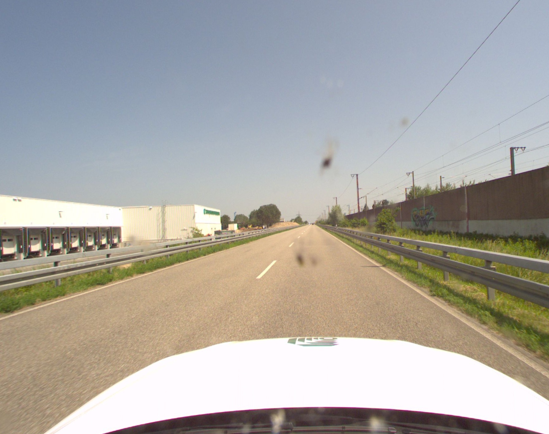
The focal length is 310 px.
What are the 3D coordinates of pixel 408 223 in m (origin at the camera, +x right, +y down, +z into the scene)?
(14.40, 0.69, 31.22)

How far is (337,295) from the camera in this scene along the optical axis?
20.6ft

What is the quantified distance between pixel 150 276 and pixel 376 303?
728 cm

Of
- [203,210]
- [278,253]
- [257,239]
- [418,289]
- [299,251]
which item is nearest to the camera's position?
[418,289]

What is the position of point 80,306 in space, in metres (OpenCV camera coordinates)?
(-3.74, 1.74, 6.43)

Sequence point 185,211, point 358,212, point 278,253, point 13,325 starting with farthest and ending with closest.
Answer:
point 185,211, point 358,212, point 278,253, point 13,325

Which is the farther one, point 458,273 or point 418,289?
point 418,289

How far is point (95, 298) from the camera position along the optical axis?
7.15 metres

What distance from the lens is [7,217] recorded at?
146 ft

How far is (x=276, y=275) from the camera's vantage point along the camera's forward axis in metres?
9.03

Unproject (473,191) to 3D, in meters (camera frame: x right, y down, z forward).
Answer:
(12.60, -1.62, 18.01)

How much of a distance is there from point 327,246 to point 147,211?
198ft

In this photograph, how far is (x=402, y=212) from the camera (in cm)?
3300

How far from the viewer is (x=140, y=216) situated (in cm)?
7140

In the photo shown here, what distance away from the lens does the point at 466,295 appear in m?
5.86

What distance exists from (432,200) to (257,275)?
68.5 ft

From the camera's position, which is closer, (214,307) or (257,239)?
(214,307)

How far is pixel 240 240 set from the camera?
28952 mm

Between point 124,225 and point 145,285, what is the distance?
228 ft

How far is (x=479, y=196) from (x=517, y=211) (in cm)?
354

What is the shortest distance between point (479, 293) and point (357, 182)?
61993 millimetres

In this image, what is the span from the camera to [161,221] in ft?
233

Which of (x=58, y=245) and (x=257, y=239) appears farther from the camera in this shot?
(x=58, y=245)
